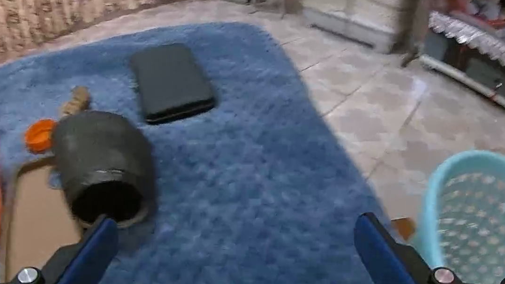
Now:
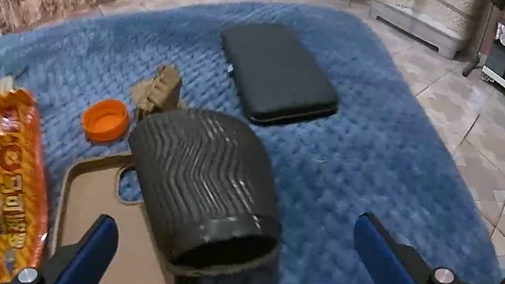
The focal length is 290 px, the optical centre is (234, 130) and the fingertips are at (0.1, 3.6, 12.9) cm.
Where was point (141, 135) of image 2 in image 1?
[55, 133]
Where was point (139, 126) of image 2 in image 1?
[56, 129]
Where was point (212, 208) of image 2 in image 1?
[91, 168]
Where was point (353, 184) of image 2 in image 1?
[221, 157]
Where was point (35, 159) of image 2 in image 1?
out of view
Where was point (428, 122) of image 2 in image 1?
[307, 104]
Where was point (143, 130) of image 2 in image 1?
[56, 129]
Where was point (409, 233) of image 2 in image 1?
[273, 191]
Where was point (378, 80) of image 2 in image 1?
[260, 77]
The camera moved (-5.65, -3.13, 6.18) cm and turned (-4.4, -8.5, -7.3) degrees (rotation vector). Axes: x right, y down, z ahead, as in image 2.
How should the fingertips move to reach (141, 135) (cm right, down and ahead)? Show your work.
Same point in image 1: (55, 133)
Lens distortion: too large to triangulate
Depth by eye ≈ 14.4 cm
Right of the camera ≈ -4.8 cm
Down from the camera ≈ 0.3 cm
Offset = (right, down, depth) − fingertips = (-4.8, 0.3, 14.4) − (0.1, 3.6, 12.9) = (-4.9, -3.3, 1.5) cm
Would the fingertips close on that exact spot? no
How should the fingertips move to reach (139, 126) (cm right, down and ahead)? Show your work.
Same point in image 1: (56, 129)
Lens distortion: too large to triangulate
Depth by eye ≈ 14.8 cm
Right of the camera ≈ -5.1 cm
Down from the camera ≈ -0.2 cm
Offset = (right, down, depth) − fingertips = (-5.1, -0.2, 14.8) − (0.1, 3.6, 12.9) = (-5.2, -3.8, 1.9) cm
Would the fingertips close on that exact spot? no
